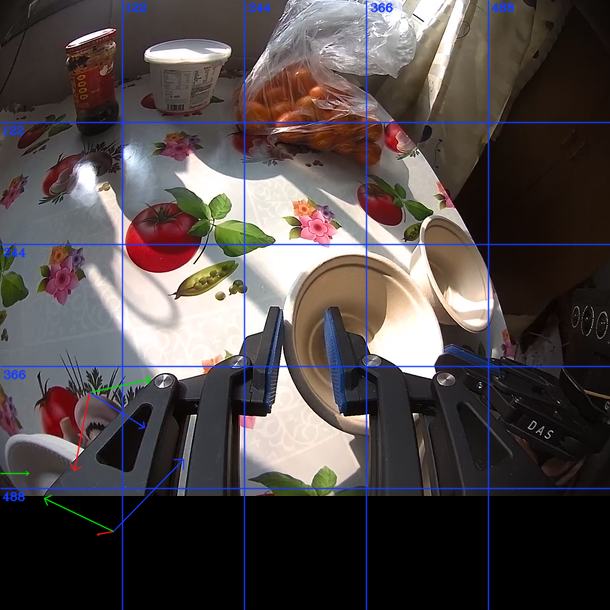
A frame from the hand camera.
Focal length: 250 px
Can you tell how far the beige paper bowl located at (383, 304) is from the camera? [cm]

It's roughly 19.5 cm from the lens.

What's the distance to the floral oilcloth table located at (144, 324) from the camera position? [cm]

14.4 cm.

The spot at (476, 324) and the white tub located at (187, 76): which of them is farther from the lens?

My answer is the white tub located at (187, 76).

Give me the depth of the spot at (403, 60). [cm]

Approximately 17.0 cm.

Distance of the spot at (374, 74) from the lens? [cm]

Its depth is about 19.8 cm.

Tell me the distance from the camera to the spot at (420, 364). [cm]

I'd estimate 15.6 cm.

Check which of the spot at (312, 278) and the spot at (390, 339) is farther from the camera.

I'd go with the spot at (390, 339).

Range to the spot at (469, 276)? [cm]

About 25.0 cm from the camera.

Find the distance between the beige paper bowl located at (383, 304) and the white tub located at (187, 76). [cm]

Estimated: 32.7 cm.

